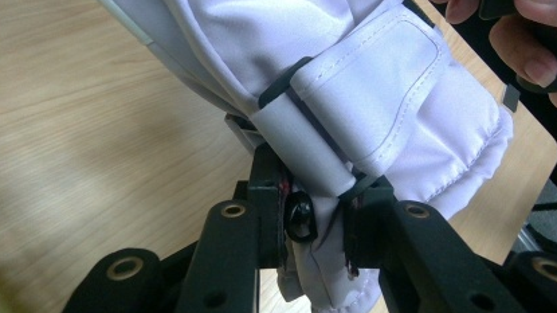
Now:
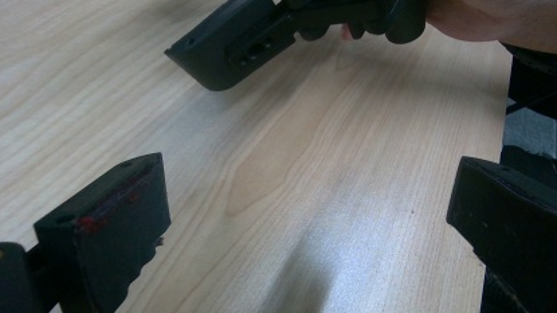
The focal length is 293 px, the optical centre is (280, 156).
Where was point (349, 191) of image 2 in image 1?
hidden
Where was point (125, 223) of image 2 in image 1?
on the gripper
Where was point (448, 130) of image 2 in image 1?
[473, 234]
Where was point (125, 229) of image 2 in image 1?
on the gripper
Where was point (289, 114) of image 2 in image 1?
hidden
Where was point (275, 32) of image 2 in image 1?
moved
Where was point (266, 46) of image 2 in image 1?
moved
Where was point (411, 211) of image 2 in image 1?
hidden
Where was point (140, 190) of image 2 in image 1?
on the gripper
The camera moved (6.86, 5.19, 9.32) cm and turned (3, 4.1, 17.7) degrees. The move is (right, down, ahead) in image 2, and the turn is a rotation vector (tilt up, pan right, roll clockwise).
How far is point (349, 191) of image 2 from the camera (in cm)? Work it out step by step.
In image 1: hidden, so can't triangulate
Estimated depth: about 15.7 cm
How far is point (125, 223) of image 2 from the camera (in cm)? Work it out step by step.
In image 1: it moves with the camera, so can't triangulate
Estimated depth: about 6.5 cm
